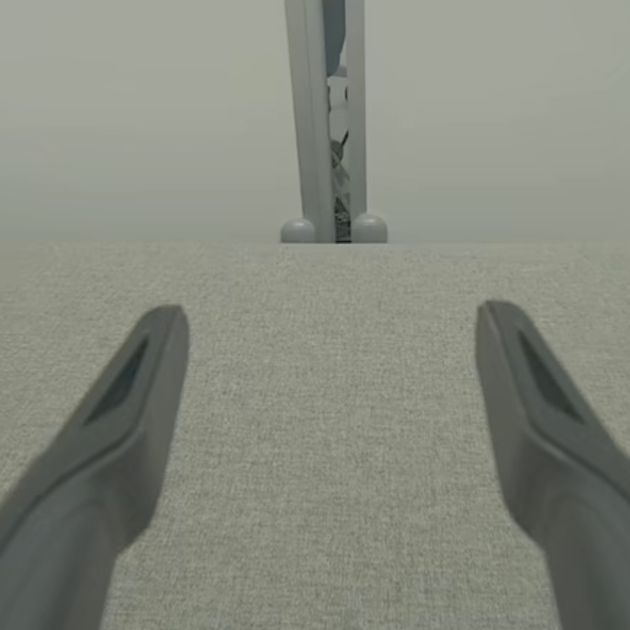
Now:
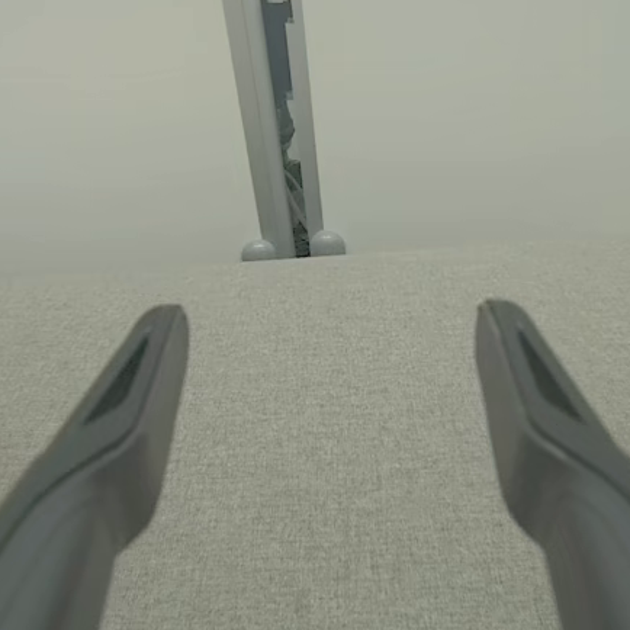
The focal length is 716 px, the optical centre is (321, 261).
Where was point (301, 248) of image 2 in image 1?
[342, 230]
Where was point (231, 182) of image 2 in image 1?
[276, 157]
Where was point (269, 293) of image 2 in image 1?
[317, 280]
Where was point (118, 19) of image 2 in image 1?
out of view
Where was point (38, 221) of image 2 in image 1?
[78, 184]
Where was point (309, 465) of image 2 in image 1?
[359, 472]
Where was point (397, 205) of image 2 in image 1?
[444, 193]
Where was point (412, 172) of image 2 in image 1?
[464, 159]
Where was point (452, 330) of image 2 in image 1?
hidden
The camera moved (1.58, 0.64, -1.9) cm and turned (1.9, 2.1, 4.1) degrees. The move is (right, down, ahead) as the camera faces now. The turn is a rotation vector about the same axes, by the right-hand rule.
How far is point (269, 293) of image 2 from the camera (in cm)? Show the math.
Match in image 1: (317, 280)
Lens distortion: small
With the camera's turn undone = (317, 280) rotated by (-1.9, -2.1, -4.1) degrees = (293, 305)
Parallax in x = 293 - 269 = 24 px
Pixels from centre = 293 - 321 = -28 px
Depth = (focal length * move right - pixels from centre * move ahead) / parallax = (716 * 1.58 - (-28) * (-1.9)) / 24 = (1131.28 - 53.2) / 24 = 1078.08 / 24 = 44.9 cm
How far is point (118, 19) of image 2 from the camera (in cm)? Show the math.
Match in image 1: out of view, so can't triangulate
Depth by eye ~ 67.7 cm
